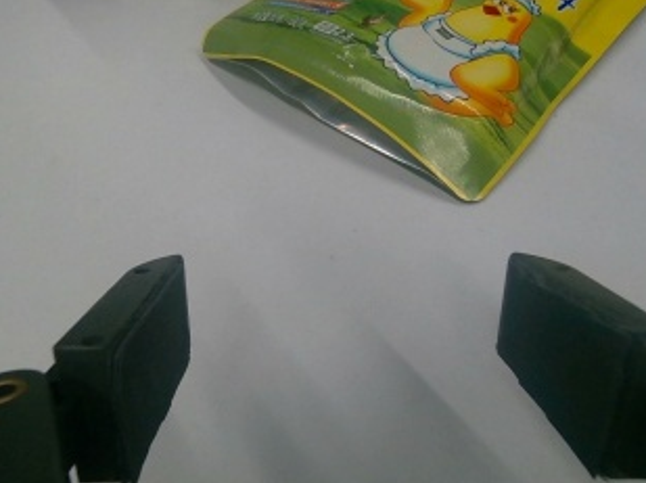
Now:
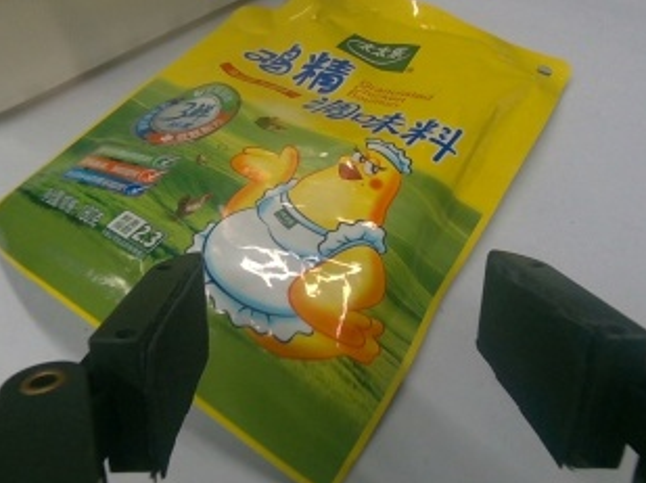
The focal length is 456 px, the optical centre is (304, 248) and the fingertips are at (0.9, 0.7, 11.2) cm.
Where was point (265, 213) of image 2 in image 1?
[429, 29]
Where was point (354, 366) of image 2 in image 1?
[496, 126]
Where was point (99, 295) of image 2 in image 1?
[312, 66]
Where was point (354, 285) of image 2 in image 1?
[497, 76]
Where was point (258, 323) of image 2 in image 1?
[429, 88]
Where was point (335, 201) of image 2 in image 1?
[481, 27]
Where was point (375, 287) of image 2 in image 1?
[512, 79]
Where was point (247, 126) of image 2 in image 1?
out of view
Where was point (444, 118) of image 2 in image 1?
out of view
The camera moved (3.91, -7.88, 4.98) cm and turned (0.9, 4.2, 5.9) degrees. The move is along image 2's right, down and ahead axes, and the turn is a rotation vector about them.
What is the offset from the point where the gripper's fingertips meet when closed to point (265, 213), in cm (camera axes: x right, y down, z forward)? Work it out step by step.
Same point in image 1: (429, 29)
Lens distortion: small
With the camera's turn undone = (429, 29) rotated by (-0.9, -4.2, -5.9) degrees = (371, 31)
Shift in y = 31 - 213 = -182 px
Pixels from centre = 31 - 248 = -217 px
Depth = (focal length * move down - pixels from centre * move ahead) / shift = (456 * (-7.88) - (-217) * 4.98) / (-182) = (-3593.28 - (-1080.66)) / (-182) = -2512.62 / (-182) = 13.8 cm
Right of the camera = (x - centre x) * depth / focal length = (265 - 304) * 13.8 / 456 = -1.2 cm
Down from the camera = (y - centre y) * depth / focal length = (213 - 248) * 13.8 / 456 = -1.1 cm
Offset = (right, down, depth) - fingertips = (-1.2, -1.1, 13.8) - (0.9, 0.7, 11.2) = (-2.1, -1.8, 2.6) cm
Between the fingers? no
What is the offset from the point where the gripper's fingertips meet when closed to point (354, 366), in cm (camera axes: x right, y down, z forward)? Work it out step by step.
Same point in image 1: (496, 126)
Lens distortion: small
With the camera's turn undone = (496, 126) rotated by (-0.9, -4.2, -5.9) degrees = (444, 120)
Shift in y = 120 - 366 = -246 px
Pixels from centre = 120 - 248 = -128 px
Depth = (focal length * move down - pixels from centre * move ahead) / shift = (456 * (-7.88) - (-128) * 4.98) / (-246) = (-3593.28 - (-637.44)) / (-246) = -2955.84 / (-246) = 12.0 cm
Right of the camera = (x - centre x) * depth / focal length = (354 - 304) * 12.0 / 456 = 1.3 cm
Down from the camera = (y - centre y) * depth / focal length = (366 - 248) * 12.0 / 456 = 3.1 cm
Offset = (right, down, depth) - fingertips = (1.3, 3.1, 12.0) - (0.9, 0.7, 11.2) = (0.4, 2.4, 0.8) cm
Between the fingers? no
